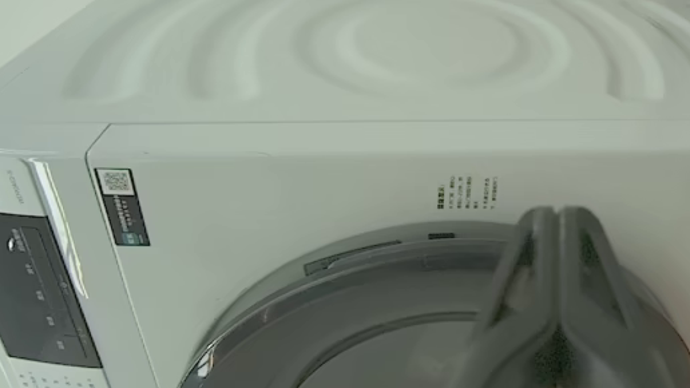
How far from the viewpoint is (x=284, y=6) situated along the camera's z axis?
0.730m

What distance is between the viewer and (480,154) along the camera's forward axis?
46.7cm

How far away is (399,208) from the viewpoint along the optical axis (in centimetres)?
49.7

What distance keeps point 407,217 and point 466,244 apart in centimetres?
5.1

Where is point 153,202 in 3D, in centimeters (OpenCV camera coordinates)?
(-12.6, 0.6, 50.5)

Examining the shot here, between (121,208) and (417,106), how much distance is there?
0.218 metres

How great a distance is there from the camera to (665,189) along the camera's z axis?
1.516ft

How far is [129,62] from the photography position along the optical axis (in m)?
0.614

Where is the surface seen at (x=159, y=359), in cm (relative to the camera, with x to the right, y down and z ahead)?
(-14.0, 13.0, 57.3)

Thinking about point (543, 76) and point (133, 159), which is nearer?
point (133, 159)

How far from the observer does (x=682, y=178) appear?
456 mm

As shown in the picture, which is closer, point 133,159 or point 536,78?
point 133,159

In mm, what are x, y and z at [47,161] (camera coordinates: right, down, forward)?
(-183, -20, 489)

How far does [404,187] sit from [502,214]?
0.247 feet

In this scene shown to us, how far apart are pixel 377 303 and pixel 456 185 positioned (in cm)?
11.0

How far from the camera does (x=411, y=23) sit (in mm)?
708

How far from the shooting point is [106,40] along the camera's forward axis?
26.10 inches

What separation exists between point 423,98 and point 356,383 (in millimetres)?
263

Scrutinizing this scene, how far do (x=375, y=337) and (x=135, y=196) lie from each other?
207mm

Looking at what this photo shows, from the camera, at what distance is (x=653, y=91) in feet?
1.808
